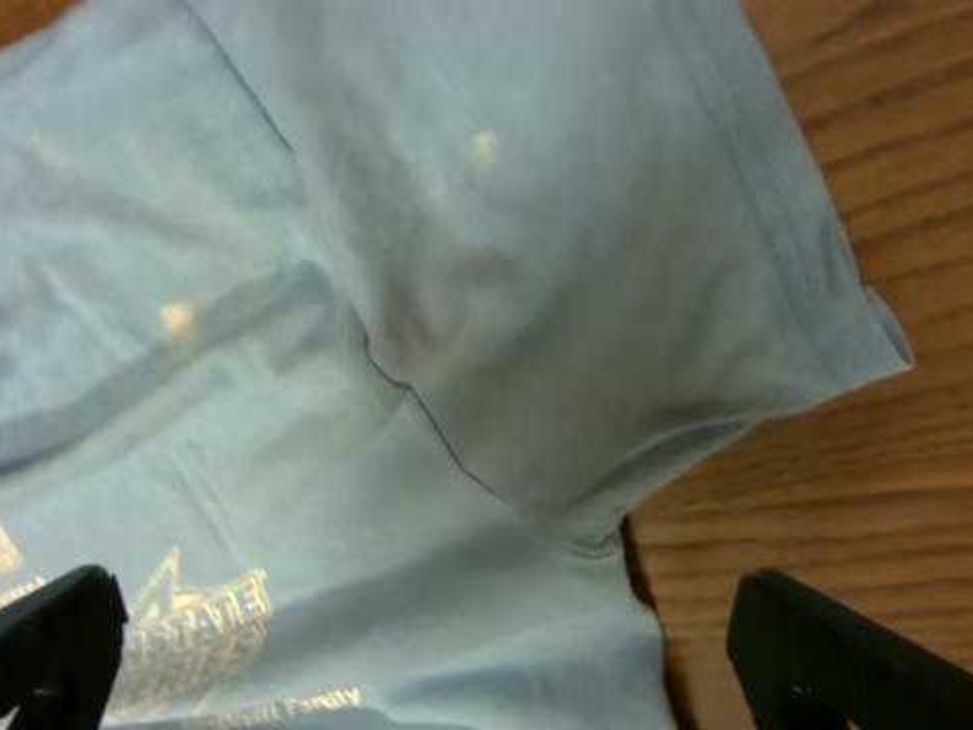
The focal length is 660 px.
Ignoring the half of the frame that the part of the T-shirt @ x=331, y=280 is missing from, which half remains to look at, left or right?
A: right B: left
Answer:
B
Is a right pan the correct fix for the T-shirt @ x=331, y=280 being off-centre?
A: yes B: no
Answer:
B
